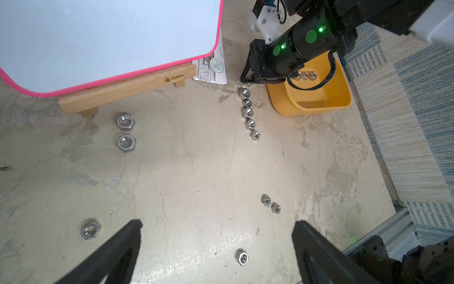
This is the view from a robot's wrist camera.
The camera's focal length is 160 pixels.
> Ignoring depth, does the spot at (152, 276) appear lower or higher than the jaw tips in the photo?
Lower
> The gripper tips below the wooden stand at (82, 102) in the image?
Yes
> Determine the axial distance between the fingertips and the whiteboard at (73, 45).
About 134mm
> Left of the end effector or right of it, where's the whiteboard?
Left
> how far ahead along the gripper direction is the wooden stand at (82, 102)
About 131mm
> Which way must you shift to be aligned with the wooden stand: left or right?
Left
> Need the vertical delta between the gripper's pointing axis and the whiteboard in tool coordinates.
94mm up
